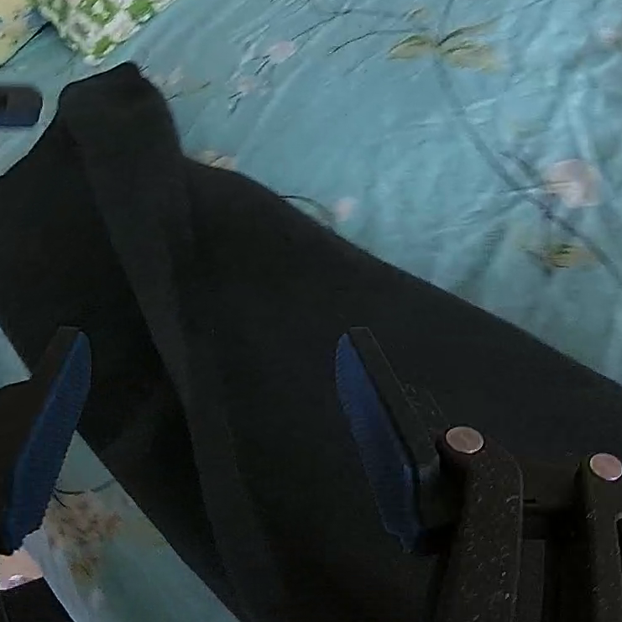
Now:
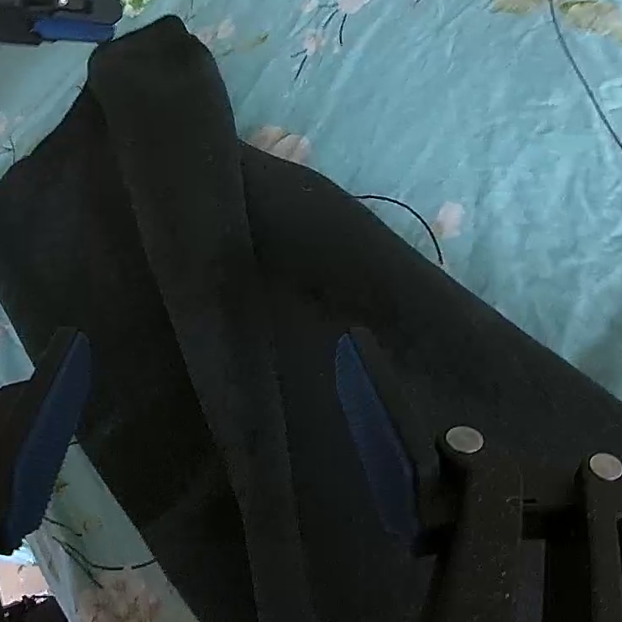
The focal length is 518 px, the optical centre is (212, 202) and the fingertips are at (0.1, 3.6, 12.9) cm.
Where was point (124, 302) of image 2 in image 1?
[89, 281]
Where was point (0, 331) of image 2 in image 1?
out of view
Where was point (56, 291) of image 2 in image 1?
[30, 283]
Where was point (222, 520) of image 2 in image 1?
[167, 432]
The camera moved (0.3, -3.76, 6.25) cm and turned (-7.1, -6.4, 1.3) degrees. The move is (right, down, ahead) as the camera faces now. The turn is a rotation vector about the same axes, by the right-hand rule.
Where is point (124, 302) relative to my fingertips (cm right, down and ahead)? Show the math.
Same point in image 1: (89, 281)
Lens distortion: small
With the camera's turn undone = (89, 281) rotated by (7.1, 6.4, -1.3) degrees = (151, 217)
Parallax in y = 217 − 302 = -85 px
Pixels from centre = 217 − 202 = 15 px
Depth = (focal length × move down − pixels from centre × move ahead) ÷ parallax = (518 × (-3.76) − 15 × 6.25) ÷ (-85) = (-1947.68 − 93.75) ÷ (-85) = -2041.43 ÷ (-85) = 24.0 cm
Right of the camera = (x − centre x) × depth ÷ focal length = (124 − 212) × 24.0 ÷ 518 = -4.1 cm
Down from the camera = (y − centre y) × depth ÷ focal length = (302 − 202) × 24.0 ÷ 518 = 4.6 cm
Offset = (right, down, depth) − fingertips = (-4.1, 4.6, 24.0) − (0.1, 3.6, 12.9) = (-4.2, 1.0, 11.1) cm
Is that point where the fingertips would close? no
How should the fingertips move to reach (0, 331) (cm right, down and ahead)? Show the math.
Same point in image 1: out of view, so can't triangulate
Depth by eye ≈ 29.5 cm
Right of the camera ≈ -13.2 cm
Down from the camera ≈ 8.0 cm
Offset = (right, down, depth) − fingertips = (-13.2, 8.0, 29.5) − (0.1, 3.6, 12.9) = (-13.3, 4.4, 16.6) cm
Is that point where the fingertips would close? no
